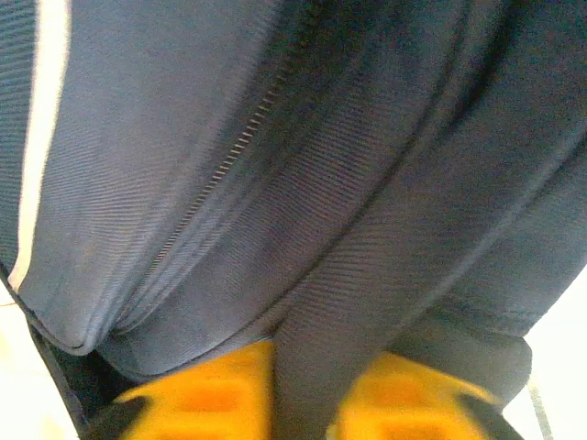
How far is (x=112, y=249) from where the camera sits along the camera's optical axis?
124mm

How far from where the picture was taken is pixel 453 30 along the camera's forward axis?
0.068m

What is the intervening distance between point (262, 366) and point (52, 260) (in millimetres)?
128

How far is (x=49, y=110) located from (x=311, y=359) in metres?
0.123

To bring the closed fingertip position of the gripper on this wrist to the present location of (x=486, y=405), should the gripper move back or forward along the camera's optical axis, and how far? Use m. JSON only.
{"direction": "back", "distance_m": 0.034}

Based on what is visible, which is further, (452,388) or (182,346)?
(182,346)

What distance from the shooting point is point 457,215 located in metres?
0.072

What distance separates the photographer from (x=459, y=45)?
0.068m

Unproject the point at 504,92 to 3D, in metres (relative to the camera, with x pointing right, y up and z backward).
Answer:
(0.040, 0.025, -0.069)

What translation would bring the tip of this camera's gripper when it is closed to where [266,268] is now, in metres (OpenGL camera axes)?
(-0.009, 0.022, -0.007)

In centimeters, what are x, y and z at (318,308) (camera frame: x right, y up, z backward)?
(0.6, -1.9, -8.0)

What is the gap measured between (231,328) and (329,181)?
57 millimetres

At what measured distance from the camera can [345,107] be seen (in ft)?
0.268

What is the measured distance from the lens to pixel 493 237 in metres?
0.074

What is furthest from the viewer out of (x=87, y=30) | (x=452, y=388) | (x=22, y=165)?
(x=22, y=165)

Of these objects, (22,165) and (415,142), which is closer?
(415,142)

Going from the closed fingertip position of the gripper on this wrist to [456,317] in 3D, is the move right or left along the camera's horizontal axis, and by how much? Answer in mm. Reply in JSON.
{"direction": "right", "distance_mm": 37}

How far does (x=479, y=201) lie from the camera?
7.1 centimetres

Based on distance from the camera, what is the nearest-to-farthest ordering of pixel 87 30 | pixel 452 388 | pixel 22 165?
pixel 452 388 < pixel 87 30 < pixel 22 165

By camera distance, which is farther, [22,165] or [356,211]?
[22,165]

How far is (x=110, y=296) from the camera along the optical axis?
0.443ft

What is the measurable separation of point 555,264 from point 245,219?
78 millimetres

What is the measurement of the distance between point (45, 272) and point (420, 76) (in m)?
0.172

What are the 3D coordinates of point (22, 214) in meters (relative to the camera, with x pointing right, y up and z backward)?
(-0.117, 0.004, -0.154)

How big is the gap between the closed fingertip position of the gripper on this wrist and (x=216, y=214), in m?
0.046

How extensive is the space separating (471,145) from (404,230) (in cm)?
2.1

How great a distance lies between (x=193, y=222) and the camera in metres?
0.108
